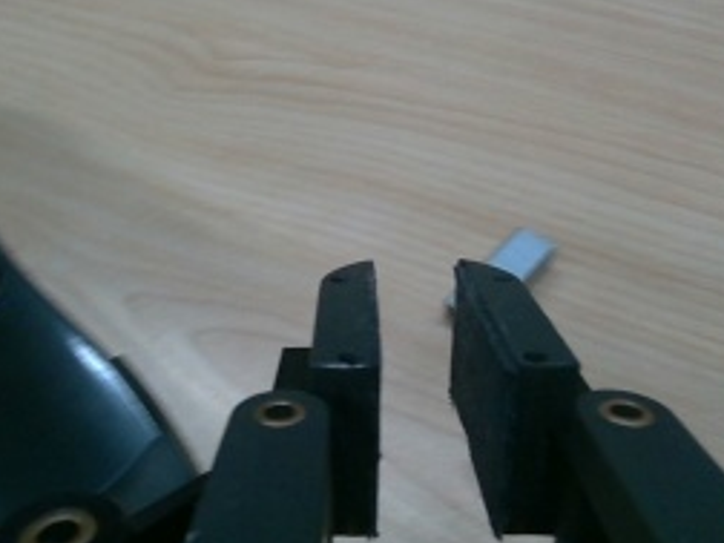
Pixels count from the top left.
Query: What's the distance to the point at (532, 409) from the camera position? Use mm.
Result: The camera is 74 millimeters from the point at (532, 409).
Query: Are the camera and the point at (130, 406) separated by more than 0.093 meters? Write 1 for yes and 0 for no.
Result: 1
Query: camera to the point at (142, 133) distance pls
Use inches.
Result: About 9.8 inches from the camera.
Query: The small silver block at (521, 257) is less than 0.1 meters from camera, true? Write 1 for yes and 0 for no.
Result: 0
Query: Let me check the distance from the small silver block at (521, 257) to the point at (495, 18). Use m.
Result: Around 0.138 meters.
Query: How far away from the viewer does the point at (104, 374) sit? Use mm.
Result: I'd say 169 millimeters.
